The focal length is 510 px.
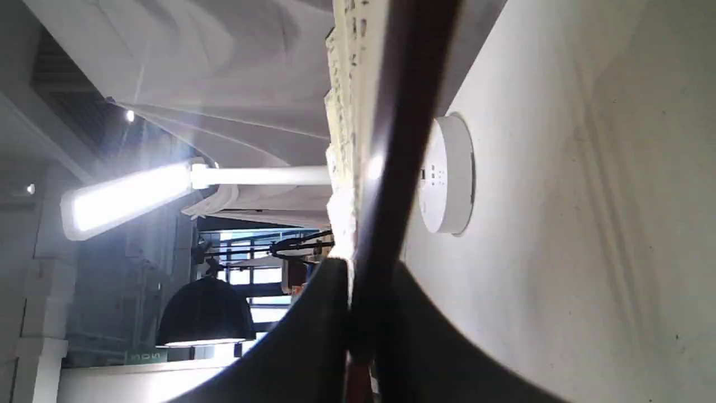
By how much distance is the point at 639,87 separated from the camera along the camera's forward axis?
28.5 centimetres

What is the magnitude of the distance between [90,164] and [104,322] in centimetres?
162.4

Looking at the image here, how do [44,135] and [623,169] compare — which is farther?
[44,135]

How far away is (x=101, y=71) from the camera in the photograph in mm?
1838

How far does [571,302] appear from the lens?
1.195 ft

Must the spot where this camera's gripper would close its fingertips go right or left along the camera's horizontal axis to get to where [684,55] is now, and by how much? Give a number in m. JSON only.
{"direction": "right", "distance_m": 0.156}

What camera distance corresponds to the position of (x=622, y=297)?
305 millimetres

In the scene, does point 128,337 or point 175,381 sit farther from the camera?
point 128,337

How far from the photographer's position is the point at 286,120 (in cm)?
214.6

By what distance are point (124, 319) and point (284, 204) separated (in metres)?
3.258

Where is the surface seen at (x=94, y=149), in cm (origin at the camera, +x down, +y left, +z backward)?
(-21.0, 234.4, -446.4)

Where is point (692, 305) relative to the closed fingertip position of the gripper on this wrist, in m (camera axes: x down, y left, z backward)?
(0.036, -0.162, -0.130)

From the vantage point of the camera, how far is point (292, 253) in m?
3.516

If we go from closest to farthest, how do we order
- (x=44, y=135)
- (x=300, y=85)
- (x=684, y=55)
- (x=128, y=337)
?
(x=684, y=55) < (x=300, y=85) < (x=44, y=135) < (x=128, y=337)

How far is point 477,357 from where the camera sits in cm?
7.4

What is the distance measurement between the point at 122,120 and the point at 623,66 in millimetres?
4622

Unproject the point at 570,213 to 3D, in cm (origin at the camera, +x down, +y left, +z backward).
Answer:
(2.9, -14.8, -36.3)

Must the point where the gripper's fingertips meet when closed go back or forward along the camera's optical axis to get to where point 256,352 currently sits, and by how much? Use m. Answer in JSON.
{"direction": "back", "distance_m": 0.047}

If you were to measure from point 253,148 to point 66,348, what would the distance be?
3019 millimetres

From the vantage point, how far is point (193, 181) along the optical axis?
1.998 ft

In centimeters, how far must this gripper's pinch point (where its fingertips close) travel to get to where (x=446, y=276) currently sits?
58.4

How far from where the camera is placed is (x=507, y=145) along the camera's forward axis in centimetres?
47.1

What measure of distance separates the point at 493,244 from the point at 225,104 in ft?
5.614

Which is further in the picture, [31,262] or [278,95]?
[31,262]

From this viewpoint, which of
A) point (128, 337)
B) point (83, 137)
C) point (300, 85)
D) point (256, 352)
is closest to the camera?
point (256, 352)

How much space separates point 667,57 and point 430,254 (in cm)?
53.6

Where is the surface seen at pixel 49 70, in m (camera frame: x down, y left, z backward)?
(-0.709, 2.174, -3.543)
